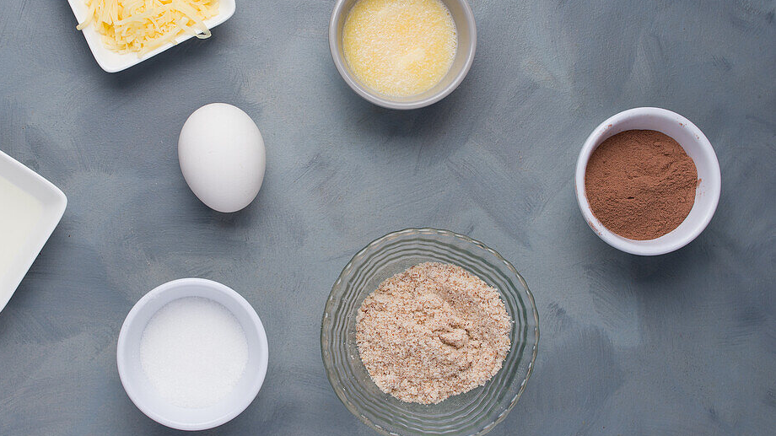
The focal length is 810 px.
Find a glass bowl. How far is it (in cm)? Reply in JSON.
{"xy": [457, 407], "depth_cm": 42.2}
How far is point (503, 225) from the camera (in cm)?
44.9
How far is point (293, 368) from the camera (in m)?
0.442
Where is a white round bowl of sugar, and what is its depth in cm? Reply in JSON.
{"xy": [191, 354], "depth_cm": 42.5}
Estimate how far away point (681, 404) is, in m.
0.450
